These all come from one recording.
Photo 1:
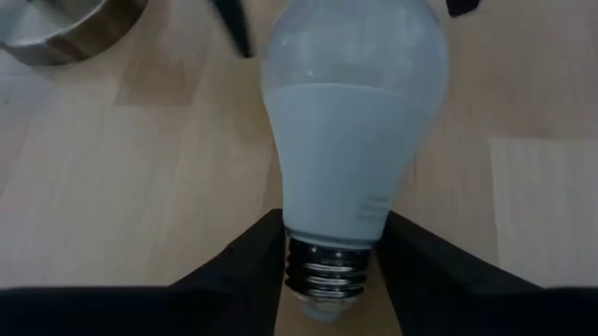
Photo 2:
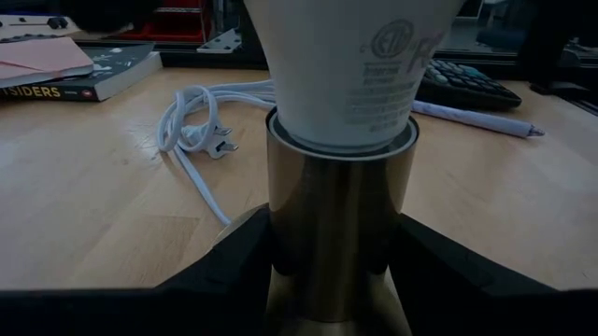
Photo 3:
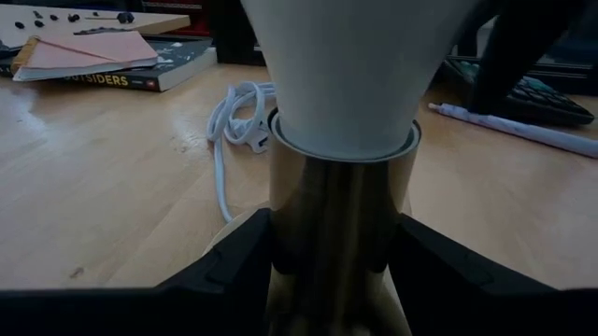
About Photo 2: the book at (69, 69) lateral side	Left
